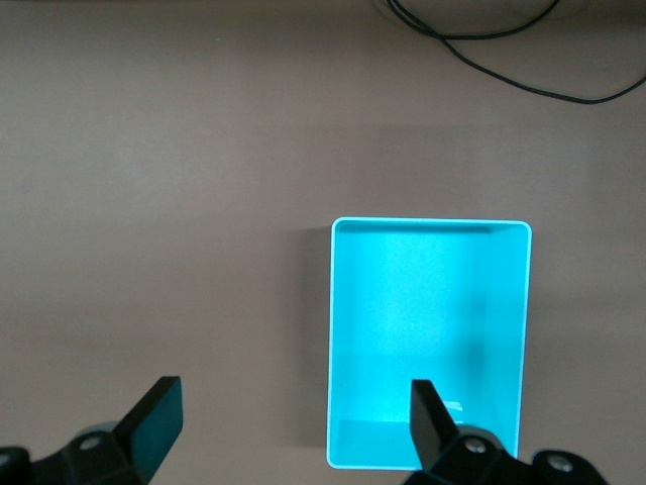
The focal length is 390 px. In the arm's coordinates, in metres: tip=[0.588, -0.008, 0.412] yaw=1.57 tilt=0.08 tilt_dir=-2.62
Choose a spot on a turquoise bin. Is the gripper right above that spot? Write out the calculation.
Turquoise bin: pixel (429, 292)
Where the gripper would land: (326, 270)
Offset right in the image ≈ 0.151 m
Offset up in the image ≈ -0.033 m
Image right, in the arm's axes = (cos(yaw), sin(yaw)) = (cos(1.57), sin(1.57)) = (0.001, 1.000)
Image up, in the arm's axes = (-sin(yaw), cos(yaw)) = (-1.000, 0.001)
Move = offset right × image right + offset up × image up = 0.151 × (0.001, 1.000) + (-0.033) × (-1.000, 0.001) = (0.033, 0.151) m
Target = tip + move = (0.588, -0.008) + (0.033, 0.151) = (0.621, 0.143) m
Distance to move = √(0.033² + 0.151²) = 0.155 m
Lined up (within 0.02 m)? 0.155 ≥ 0.02, so no
